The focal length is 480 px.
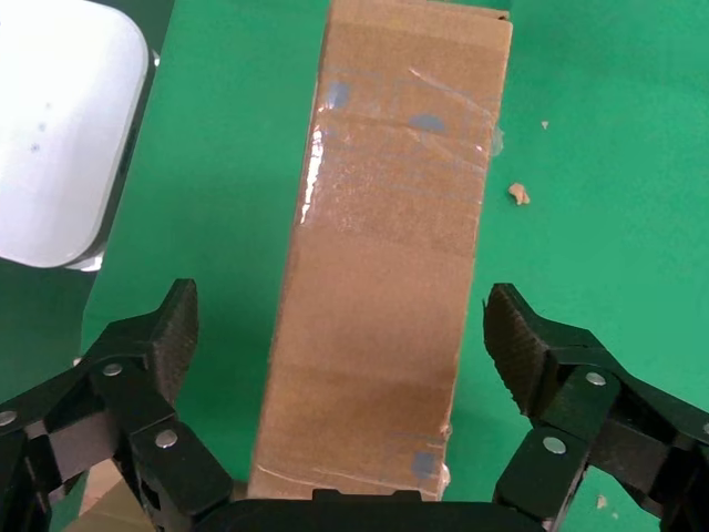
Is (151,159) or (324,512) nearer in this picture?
(324,512)

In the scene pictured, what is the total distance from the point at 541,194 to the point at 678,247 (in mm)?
97

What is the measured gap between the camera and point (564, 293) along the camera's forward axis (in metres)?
0.35

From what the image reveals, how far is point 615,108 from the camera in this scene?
13.93 inches

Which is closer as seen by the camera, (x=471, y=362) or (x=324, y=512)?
(x=324, y=512)

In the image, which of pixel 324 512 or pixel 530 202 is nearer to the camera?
pixel 324 512

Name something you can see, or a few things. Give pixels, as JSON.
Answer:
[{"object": "cardboard box", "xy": [390, 256]}]

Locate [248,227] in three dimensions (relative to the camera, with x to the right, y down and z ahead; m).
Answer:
(-0.080, -0.029, 0.360)

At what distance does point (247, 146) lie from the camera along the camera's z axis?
0.36 m

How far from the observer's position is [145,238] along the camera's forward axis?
0.36 m

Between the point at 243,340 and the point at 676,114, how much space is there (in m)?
0.34

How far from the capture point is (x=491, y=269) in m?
0.35

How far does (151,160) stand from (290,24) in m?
0.15

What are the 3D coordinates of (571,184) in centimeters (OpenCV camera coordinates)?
(15.1, -5.7, 35.2)

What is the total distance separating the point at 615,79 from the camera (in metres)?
0.35

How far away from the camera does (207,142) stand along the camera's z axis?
365 millimetres

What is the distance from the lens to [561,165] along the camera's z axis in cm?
35.3
